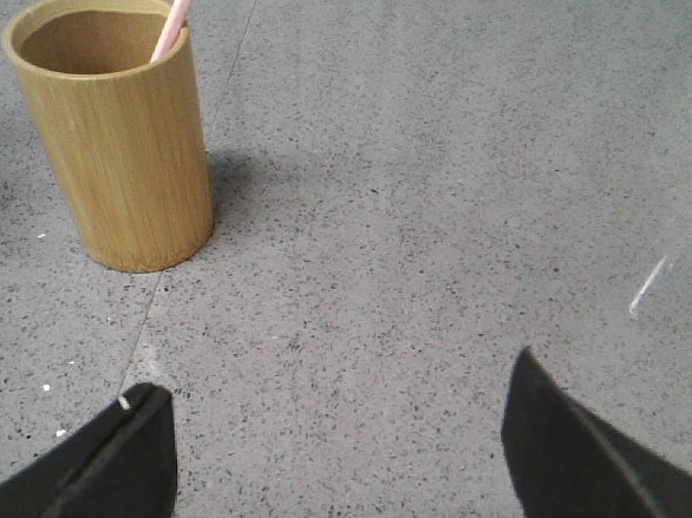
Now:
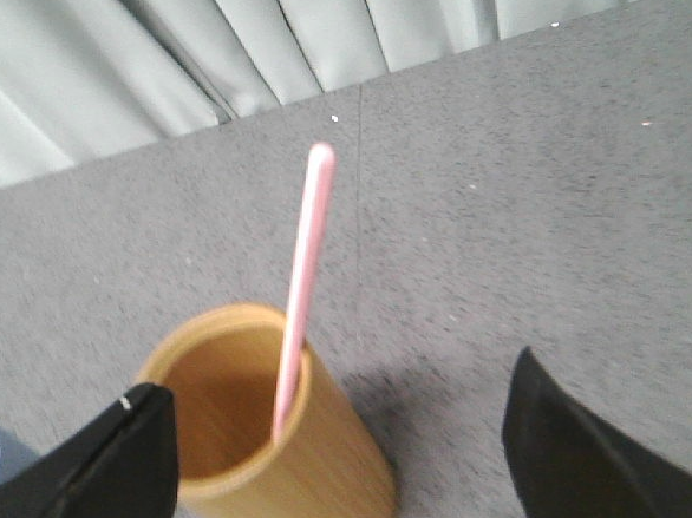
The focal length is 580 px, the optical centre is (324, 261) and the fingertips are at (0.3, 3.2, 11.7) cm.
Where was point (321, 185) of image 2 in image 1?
out of view
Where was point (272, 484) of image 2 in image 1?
[130, 101]
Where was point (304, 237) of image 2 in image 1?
out of view
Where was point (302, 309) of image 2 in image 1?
out of view
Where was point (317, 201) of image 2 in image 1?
out of view
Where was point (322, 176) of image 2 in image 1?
out of view
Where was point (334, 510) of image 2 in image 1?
[168, 181]
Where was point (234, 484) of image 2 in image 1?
[98, 78]
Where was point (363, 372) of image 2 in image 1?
[210, 150]
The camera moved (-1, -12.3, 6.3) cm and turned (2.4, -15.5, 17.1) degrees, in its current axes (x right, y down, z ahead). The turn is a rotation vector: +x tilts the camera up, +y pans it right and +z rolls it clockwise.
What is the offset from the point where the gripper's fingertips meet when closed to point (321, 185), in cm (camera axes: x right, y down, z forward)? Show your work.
Same point in image 1: out of view, so can't triangulate
Depth by eye: about 17.5 cm
Right of the camera = (x - centre x) * depth / focal length = (321 - 324) * 17.5 / 580 = -0.1 cm
Down from the camera = (y - centre y) * depth / focal length = (185 - 261) * 17.5 / 580 = -2.3 cm
Offset = (right, down, depth) - fingertips = (-0.1, -2.3, 17.5) - (0.3, 3.2, 11.7) = (-0.4, -5.5, 5.8) cm
Is that point where the fingertips would close? no
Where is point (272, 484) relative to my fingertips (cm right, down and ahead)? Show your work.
Same point in image 1: (130, 101)
Lens distortion: small
Without the rotation = (130, 101) rotated by (-2.4, 15.5, -17.1) degrees = (261, 172)
Parallax in y = 172 - 484 = -312 px
Pixels from centre = 172 - 261 = -89 px
Depth = (focal length * move down - pixels from centre * move ahead) / parallax = (580 * (-12.3) - (-89) * 6.3) / (-312) = (-7134 - (-560.7)) / (-312) = -6573.3 / (-312) = 21.1 cm
Right of the camera = (x - centre x) * depth / focal length = (272 - 324) * 21.1 / 580 = -1.9 cm
Down from the camera = (y - centre y) * depth / focal length = (484 - 261) * 21.1 / 580 = 8.1 cm
Offset = (right, down, depth) - fingertips = (-1.9, 8.1, 21.1) - (0.3, 3.2, 11.7) = (-2.2, 4.9, 9.4) cm
Is that point where the fingertips would close? no
